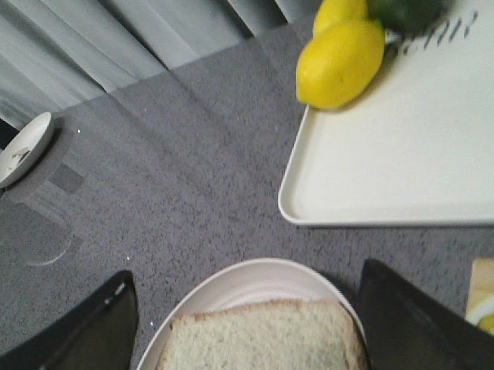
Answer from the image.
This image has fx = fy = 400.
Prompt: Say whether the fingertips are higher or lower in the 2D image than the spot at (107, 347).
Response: higher

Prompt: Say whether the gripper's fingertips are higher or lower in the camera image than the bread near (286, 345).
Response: higher

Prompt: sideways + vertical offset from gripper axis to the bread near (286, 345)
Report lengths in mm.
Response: 19 millimetres right; 79 millimetres down

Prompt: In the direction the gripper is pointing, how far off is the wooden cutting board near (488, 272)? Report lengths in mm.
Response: 85 millimetres

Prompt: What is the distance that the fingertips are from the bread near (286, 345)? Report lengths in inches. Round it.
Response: 4 inches

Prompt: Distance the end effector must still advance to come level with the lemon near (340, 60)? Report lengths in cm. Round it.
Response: 27 centimetres

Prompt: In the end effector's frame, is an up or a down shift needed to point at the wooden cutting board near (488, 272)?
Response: down

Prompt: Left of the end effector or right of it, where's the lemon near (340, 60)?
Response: right

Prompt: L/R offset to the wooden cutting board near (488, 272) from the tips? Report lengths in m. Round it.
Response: 0.12 metres right

